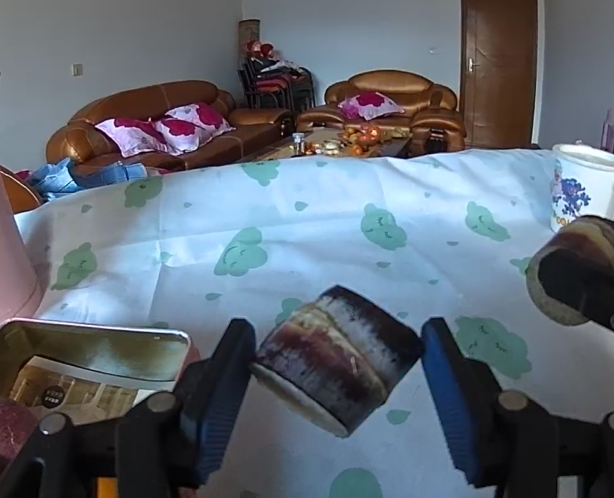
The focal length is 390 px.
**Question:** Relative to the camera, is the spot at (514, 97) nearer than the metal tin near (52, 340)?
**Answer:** no

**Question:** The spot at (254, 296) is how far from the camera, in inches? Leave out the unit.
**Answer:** 12.0

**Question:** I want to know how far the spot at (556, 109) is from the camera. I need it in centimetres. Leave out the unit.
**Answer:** 304.9

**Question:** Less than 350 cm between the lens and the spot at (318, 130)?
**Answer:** yes

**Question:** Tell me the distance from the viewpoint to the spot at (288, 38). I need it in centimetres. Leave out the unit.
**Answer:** 405.0

